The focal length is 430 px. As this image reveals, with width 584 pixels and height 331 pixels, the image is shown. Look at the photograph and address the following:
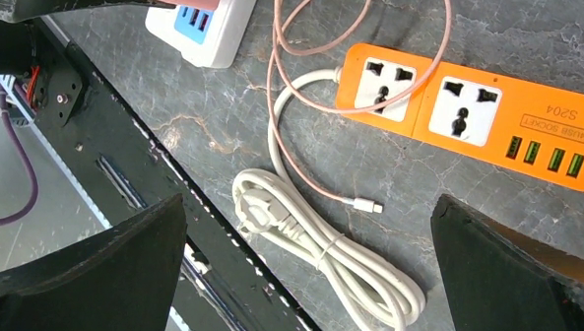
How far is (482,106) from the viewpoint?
234 mm

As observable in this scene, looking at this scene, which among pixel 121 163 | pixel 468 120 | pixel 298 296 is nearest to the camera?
pixel 468 120

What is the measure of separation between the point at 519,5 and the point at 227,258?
11.93 inches

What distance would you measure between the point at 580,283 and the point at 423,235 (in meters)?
0.230

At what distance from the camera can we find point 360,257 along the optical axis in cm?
30.1

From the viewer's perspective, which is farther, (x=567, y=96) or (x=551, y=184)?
(x=551, y=184)

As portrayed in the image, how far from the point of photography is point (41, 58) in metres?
0.469

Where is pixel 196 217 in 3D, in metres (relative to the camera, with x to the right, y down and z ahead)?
(-0.089, 0.048, 0.405)

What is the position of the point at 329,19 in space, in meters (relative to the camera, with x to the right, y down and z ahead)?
(0.027, -0.106, 0.304)

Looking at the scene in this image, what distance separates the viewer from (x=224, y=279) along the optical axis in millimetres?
400

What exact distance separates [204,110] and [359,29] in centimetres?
15.8

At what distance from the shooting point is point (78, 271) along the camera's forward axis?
0.278 ft

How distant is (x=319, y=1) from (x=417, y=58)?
3.80 inches

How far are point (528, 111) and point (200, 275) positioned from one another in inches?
12.44

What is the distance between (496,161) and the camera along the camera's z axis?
0.767ft

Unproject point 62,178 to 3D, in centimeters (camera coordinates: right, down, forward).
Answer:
(-26.1, 1.5, 49.7)

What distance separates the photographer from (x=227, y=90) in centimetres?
36.2

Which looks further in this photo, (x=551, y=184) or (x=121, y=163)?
(x=121, y=163)

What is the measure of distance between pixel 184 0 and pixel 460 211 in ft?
0.706

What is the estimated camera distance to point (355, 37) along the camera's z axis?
0.975 ft

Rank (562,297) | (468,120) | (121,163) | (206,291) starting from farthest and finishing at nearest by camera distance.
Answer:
(121,163) > (206,291) > (468,120) > (562,297)

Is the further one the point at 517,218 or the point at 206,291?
the point at 206,291

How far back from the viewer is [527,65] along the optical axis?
0.245m
